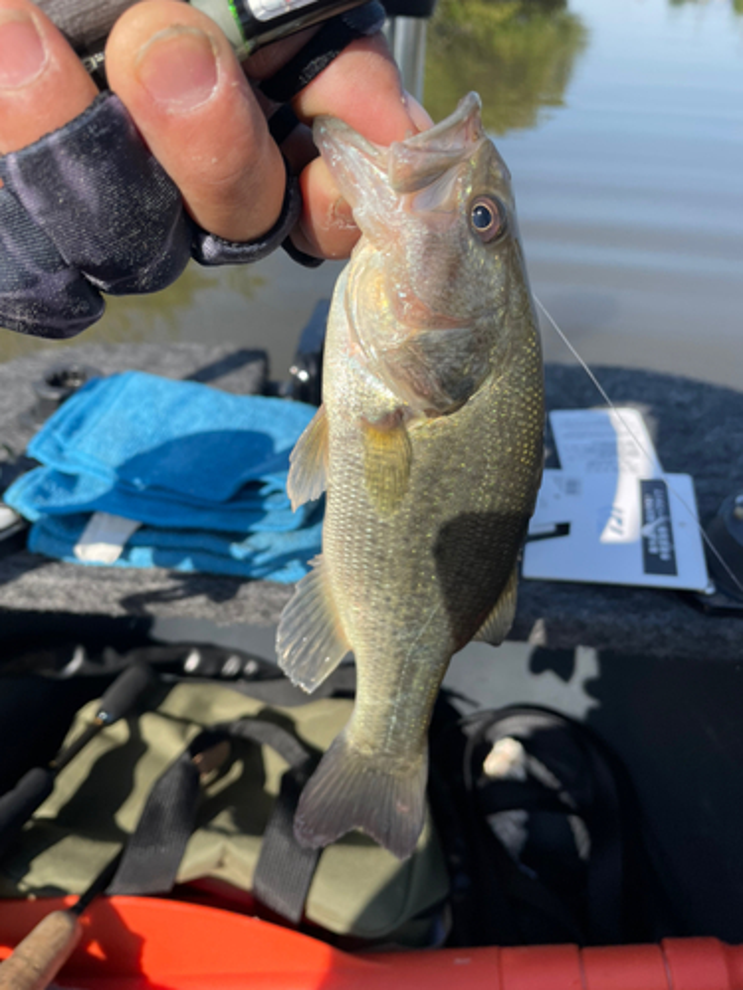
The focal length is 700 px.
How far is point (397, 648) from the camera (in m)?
0.32
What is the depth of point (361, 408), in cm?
29.3
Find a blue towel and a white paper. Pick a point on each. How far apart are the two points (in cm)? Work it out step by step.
Blue towel: at (195, 549), depth ≈ 42.9 cm
White paper: at (617, 531), depth ≈ 43.9 cm
Offset across the image ≈ 26.4 cm
Depth offset = 43.9 − 42.9 = 1.0 cm
Straight-line distance = √(offset across the image² + depth offset²) = √(26.4² + 1.0²) = 26.4 cm
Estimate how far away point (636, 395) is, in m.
0.58
